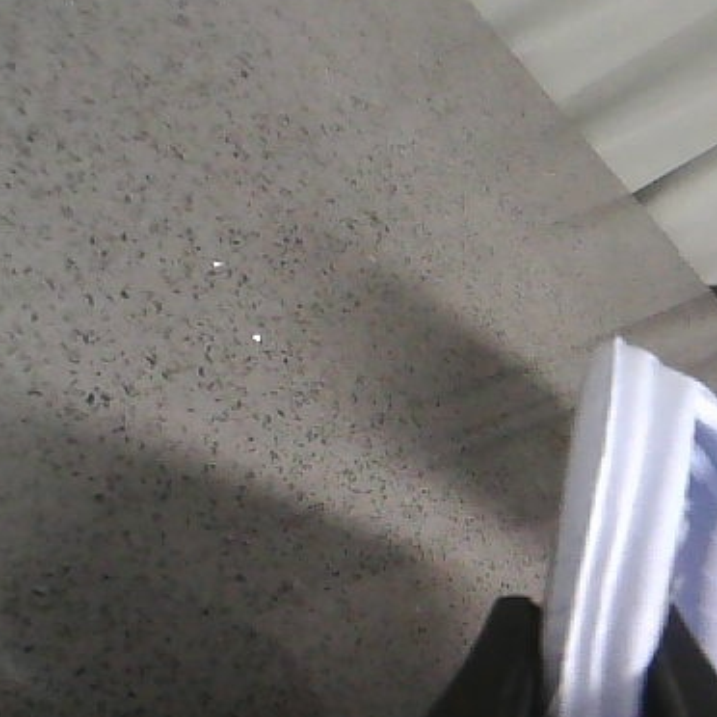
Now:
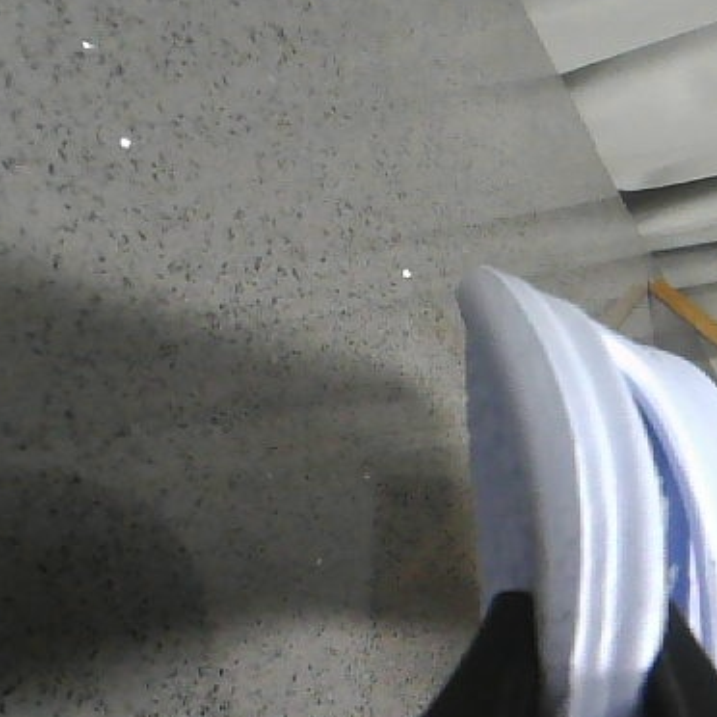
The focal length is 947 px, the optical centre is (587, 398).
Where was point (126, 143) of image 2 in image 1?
[258, 338]
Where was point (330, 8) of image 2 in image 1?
[413, 186]
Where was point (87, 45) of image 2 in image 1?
[217, 264]
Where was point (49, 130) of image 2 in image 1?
[195, 340]
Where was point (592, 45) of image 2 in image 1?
[657, 161]
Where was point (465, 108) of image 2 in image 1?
[547, 244]
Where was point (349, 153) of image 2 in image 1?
[448, 306]
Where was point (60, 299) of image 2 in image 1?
[221, 480]
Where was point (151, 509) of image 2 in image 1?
[318, 653]
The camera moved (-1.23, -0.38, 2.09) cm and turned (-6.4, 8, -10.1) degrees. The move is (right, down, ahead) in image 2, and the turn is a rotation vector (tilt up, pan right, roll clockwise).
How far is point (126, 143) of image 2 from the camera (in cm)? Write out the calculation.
In image 1: (258, 338)
Lens distortion: small
Corrected for the turn = (258, 338) rotated by (6.4, -8, 10.1) degrees = (121, 150)
Parallax in y = 150 - 143 = 7 px, too small to triangulate
Depth by eye ≈ 28.2 cm
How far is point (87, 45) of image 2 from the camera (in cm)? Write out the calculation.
In image 1: (217, 264)
Lens distortion: too large to triangulate
Depth by eye ≈ 27.2 cm
